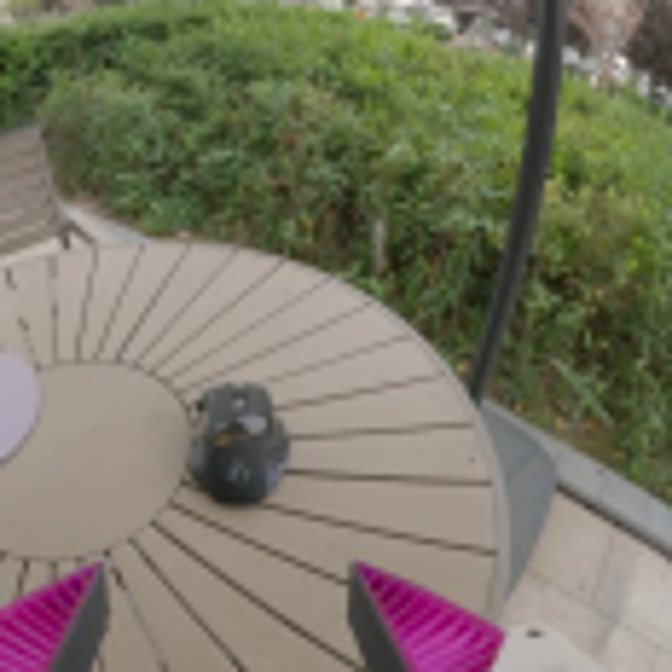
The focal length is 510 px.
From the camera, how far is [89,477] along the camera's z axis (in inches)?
15.54

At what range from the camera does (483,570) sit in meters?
0.374

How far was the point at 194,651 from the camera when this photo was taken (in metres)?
0.294

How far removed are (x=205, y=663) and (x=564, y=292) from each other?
1.508m

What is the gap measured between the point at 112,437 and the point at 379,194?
153.0 cm

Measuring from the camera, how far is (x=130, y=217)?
244.7 cm

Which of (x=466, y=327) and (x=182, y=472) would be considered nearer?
(x=182, y=472)

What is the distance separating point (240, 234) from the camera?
2183 mm

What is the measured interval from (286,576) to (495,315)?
2.532ft

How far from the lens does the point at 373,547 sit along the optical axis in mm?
383

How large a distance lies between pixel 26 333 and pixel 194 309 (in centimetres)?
21.7

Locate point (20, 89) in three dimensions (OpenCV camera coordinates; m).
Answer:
(-2.075, -1.810, 2.731)

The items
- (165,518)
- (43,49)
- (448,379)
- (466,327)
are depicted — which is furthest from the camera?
(43,49)

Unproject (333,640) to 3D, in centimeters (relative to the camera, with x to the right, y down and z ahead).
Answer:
(0.7, 21.5, 31.7)

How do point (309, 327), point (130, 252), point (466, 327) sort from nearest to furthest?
point (309, 327), point (130, 252), point (466, 327)

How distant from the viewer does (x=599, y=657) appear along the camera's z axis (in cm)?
100.1

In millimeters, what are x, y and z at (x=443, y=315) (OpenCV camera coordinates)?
(372, -74, 1724)

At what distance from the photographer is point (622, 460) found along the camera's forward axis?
145.7 centimetres

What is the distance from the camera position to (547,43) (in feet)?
2.166

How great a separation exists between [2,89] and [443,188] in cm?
300.5

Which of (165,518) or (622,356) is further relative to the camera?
(622,356)

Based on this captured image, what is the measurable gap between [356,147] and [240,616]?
182.3cm

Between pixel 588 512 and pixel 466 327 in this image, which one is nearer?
pixel 588 512
